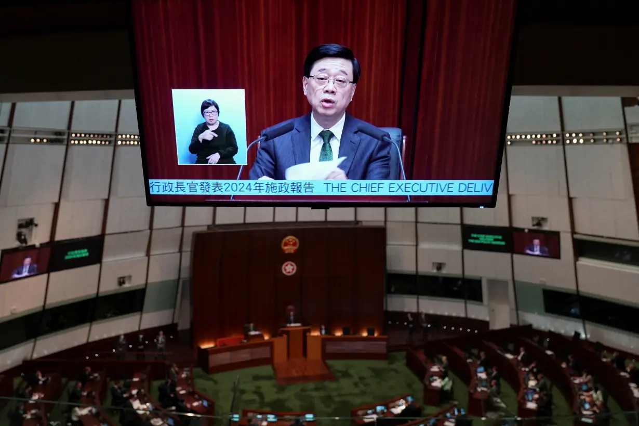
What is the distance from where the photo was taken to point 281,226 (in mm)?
11281

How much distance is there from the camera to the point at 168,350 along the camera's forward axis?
10.7 m

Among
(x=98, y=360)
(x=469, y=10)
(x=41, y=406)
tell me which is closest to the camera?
(x=469, y=10)

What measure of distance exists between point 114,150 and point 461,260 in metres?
8.83

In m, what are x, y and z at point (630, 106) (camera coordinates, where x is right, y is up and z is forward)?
(6.04, 2.06, 8.84)

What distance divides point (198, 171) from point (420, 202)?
5.25ft

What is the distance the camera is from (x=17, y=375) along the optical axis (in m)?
8.91

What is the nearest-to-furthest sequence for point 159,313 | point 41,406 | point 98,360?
1. point 41,406
2. point 98,360
3. point 159,313

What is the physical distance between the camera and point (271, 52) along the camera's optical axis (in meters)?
2.97

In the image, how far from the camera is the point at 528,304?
1117 cm

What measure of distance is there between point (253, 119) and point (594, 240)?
9526mm

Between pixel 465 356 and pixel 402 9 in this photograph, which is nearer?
pixel 402 9

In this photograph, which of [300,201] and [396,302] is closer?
[300,201]

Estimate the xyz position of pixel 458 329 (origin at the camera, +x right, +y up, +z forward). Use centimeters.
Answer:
(367, -307, 1198)

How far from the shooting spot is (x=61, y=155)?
364 inches

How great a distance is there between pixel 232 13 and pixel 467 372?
8.19 metres

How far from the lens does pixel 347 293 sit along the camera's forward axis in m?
11.3

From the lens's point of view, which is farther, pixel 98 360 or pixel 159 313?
pixel 159 313

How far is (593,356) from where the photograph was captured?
28.1ft

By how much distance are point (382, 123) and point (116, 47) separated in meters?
2.20

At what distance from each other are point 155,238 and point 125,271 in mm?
1036

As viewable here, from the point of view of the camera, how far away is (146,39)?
2.95 m

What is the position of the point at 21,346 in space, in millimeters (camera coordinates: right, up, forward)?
(-5979, -2680, 9117)
